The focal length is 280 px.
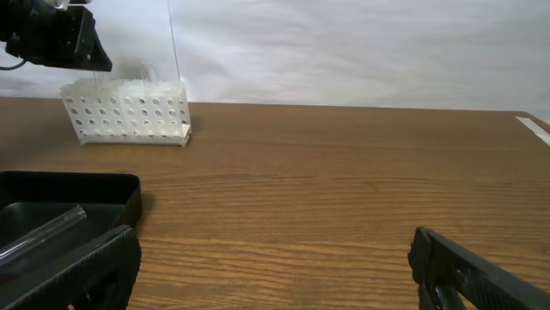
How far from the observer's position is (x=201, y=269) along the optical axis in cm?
27.5

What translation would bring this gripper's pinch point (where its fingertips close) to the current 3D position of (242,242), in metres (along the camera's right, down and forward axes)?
(-0.036, 0.062, 0.206)

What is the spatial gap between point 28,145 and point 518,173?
78.3 cm

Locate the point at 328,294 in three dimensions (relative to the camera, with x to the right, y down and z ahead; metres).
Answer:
(0.049, 0.126, 0.257)

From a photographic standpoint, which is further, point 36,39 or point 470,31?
point 470,31

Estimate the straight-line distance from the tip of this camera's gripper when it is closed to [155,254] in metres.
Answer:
0.238

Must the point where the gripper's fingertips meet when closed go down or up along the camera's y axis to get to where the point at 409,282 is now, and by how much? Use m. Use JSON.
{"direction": "down", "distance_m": 0.091}

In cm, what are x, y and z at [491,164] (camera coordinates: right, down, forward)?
(34.5, 1.1, 44.2)

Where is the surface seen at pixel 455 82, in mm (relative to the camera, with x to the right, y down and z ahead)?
(381, -160, 589)

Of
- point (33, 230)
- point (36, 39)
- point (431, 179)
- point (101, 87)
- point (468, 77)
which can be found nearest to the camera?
point (33, 230)

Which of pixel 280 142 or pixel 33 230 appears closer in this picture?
pixel 33 230

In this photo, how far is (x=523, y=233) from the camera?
1.064 feet

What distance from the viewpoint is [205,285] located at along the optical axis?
0.855 feet

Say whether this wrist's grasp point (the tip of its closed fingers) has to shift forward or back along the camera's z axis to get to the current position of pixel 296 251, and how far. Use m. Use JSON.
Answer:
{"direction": "forward", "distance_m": 0.198}

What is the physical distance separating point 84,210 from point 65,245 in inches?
2.04

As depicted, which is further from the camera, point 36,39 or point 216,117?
point 216,117

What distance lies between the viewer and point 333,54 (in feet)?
1.853

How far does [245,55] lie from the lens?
0.569 metres

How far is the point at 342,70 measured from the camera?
58.2 centimetres

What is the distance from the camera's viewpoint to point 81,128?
45.3 centimetres

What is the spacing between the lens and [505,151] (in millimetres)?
479

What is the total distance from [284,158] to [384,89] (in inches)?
12.22

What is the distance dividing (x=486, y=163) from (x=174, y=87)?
0.516 meters

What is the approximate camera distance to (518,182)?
1.338ft

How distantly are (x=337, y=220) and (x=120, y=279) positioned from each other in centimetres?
28.1

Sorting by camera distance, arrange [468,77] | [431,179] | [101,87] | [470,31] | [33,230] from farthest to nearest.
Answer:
[468,77]
[470,31]
[101,87]
[431,179]
[33,230]

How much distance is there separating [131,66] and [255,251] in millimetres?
496
